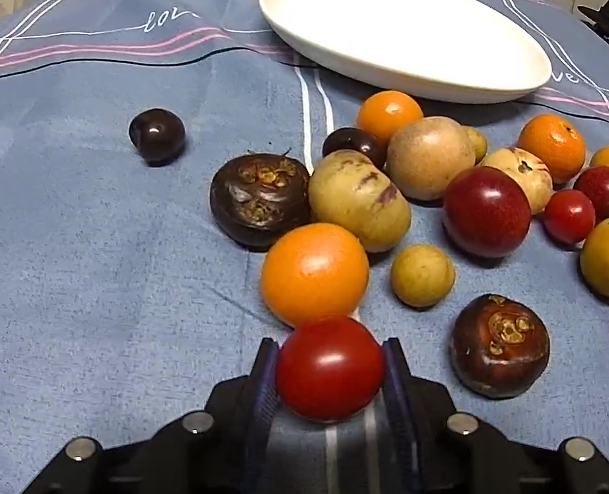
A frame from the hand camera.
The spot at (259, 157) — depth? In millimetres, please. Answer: 170mm.
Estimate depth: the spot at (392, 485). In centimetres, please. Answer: 11.1cm.
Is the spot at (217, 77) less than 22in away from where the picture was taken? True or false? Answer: True.
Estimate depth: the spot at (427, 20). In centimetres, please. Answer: 33.7cm.
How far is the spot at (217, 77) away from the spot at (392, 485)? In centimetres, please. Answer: 25.2cm.
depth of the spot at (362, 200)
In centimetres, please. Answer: 14.1cm.
